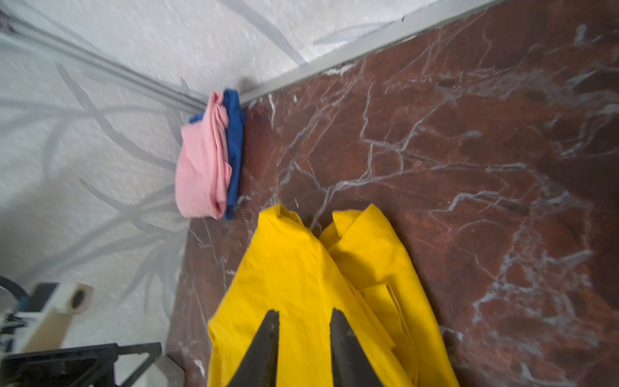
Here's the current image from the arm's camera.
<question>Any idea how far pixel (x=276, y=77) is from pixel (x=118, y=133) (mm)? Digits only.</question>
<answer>412</answer>
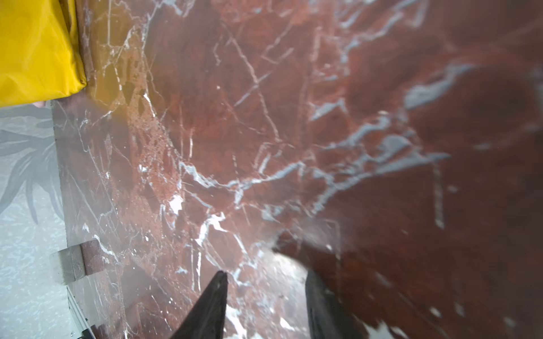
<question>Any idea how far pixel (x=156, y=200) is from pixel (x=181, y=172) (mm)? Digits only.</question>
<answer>54</answer>
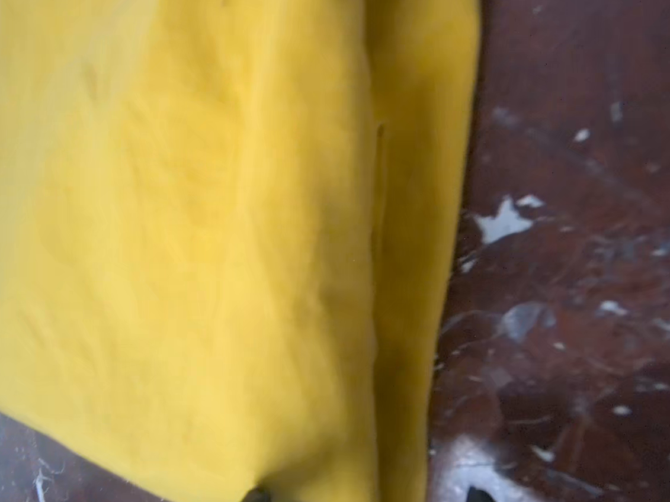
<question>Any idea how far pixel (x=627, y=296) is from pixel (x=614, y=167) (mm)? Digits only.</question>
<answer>26</answer>
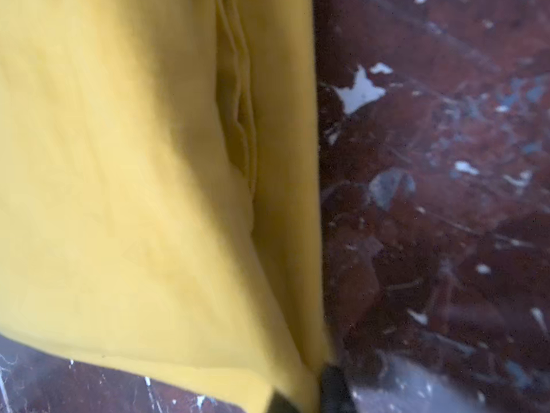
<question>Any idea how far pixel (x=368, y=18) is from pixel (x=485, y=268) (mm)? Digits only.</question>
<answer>60</answer>
